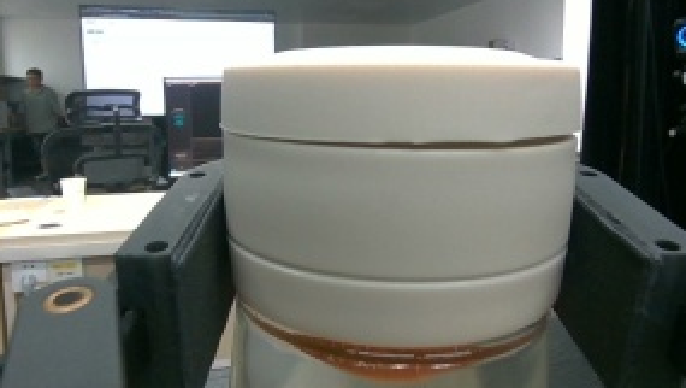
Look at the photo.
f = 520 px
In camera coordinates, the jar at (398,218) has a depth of 6.6 centimeters.
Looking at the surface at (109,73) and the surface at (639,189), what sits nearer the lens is the surface at (639,189).
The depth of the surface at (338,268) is 7.0 centimeters.
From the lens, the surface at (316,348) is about 7.4 centimeters away.
